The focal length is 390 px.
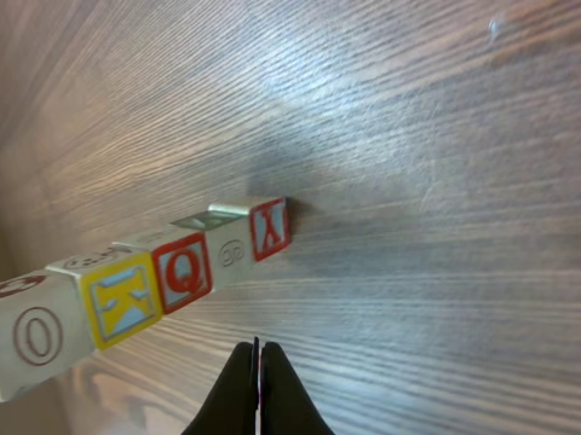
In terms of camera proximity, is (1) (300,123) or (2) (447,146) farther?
(1) (300,123)

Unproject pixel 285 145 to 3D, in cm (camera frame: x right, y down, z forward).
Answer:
(-0.3, -3.8, 20.9)

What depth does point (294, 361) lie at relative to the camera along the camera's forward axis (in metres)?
0.248

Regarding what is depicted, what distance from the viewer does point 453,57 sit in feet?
0.495

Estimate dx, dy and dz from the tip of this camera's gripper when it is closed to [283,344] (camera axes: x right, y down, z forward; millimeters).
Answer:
(3, 47, 156)

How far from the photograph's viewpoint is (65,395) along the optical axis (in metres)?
0.619

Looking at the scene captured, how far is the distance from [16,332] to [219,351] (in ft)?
0.655

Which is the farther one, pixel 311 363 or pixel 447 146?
pixel 311 363

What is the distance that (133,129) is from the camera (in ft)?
0.966

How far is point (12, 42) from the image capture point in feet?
1.294

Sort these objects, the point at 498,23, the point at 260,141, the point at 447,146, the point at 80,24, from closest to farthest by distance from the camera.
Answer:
the point at 498,23 < the point at 447,146 < the point at 260,141 < the point at 80,24

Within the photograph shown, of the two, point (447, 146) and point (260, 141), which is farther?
point (260, 141)

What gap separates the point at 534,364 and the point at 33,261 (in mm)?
605

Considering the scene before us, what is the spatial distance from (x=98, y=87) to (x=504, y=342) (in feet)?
1.063

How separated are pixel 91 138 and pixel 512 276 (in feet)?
1.094

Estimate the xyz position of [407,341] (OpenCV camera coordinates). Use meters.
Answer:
(0.056, 0.060, 0.195)

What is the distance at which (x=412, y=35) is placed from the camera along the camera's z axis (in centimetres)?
15.8

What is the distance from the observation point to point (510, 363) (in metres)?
0.168

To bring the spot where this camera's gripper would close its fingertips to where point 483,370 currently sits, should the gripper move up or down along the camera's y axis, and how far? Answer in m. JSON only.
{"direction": "down", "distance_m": 0.032}

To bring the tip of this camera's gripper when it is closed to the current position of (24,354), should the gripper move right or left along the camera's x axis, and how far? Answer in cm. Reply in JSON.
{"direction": "left", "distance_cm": 7.3}

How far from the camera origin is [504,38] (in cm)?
14.0

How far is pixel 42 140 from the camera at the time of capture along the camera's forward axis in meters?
0.407

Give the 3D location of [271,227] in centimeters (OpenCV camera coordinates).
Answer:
(-1.0, 0.5, 21.0)

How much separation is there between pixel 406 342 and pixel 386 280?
0.105 ft

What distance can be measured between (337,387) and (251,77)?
7.20 inches

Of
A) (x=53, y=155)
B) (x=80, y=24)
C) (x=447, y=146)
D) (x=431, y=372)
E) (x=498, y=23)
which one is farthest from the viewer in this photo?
(x=53, y=155)

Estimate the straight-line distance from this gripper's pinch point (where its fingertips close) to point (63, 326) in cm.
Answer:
7.2
